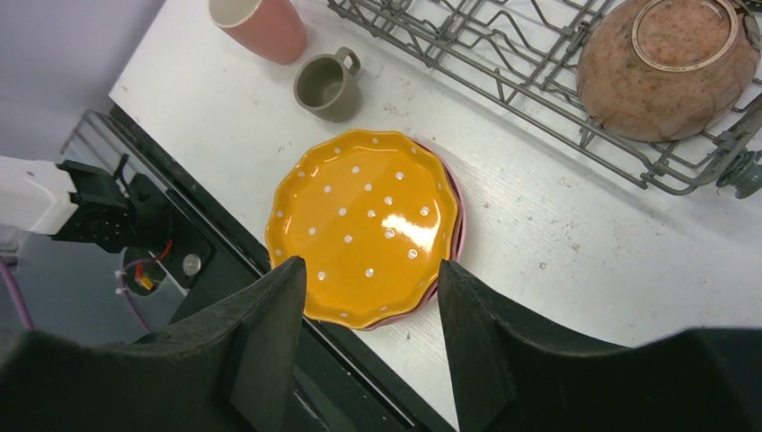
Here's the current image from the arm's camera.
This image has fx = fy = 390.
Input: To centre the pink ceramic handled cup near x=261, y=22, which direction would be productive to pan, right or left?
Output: left
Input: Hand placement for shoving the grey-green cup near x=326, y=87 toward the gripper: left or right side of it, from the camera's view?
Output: left
